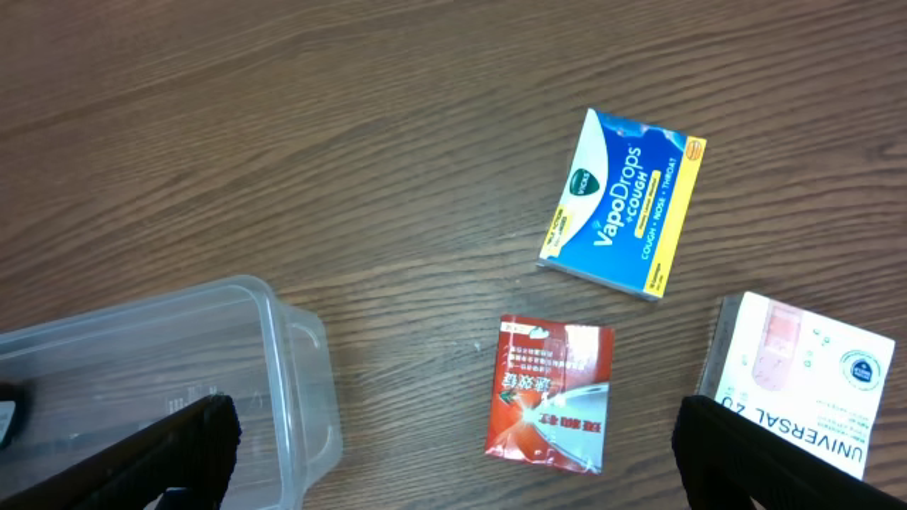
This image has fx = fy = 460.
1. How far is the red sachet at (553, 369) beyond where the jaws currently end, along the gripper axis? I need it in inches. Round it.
6 in
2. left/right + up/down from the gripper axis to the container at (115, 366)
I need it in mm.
263 mm to the left; 157 mm down
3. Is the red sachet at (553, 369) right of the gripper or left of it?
right
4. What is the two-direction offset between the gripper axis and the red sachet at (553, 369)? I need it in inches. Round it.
2 in to the right; 4 in down
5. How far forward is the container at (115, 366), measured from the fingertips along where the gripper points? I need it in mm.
213 mm
